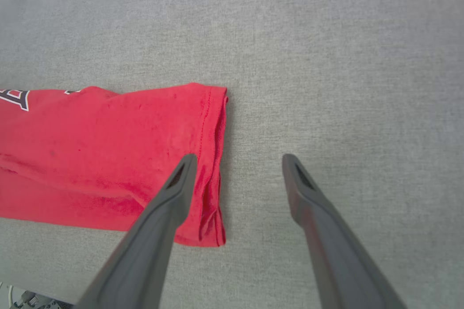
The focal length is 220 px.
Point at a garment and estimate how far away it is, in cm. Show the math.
Position in the image: (100, 154)
Opposite edges: (88, 227), (91, 86)
Size in pixels = sqrt((91 - 88)**2 + (227 - 86)**2) = 141 px
Physical size ~ 13.5 cm
Distance from the camera = focal length * physical size / size in pixels = 220 * 13.5 / 141 = 21.1 cm
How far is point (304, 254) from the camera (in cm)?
16.0
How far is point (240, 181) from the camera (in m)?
0.176
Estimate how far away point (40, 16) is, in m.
0.286
